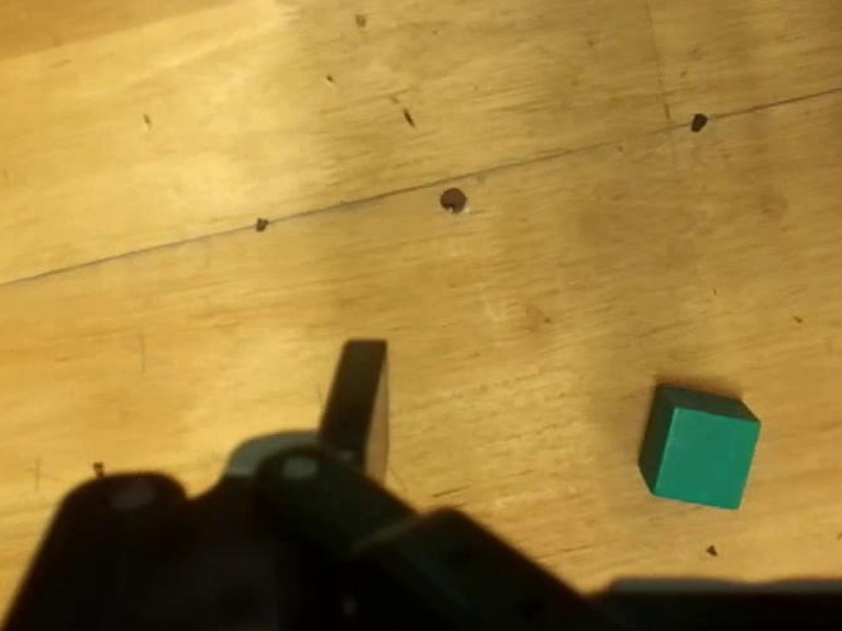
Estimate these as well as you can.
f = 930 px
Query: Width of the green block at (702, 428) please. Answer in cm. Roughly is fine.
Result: 4
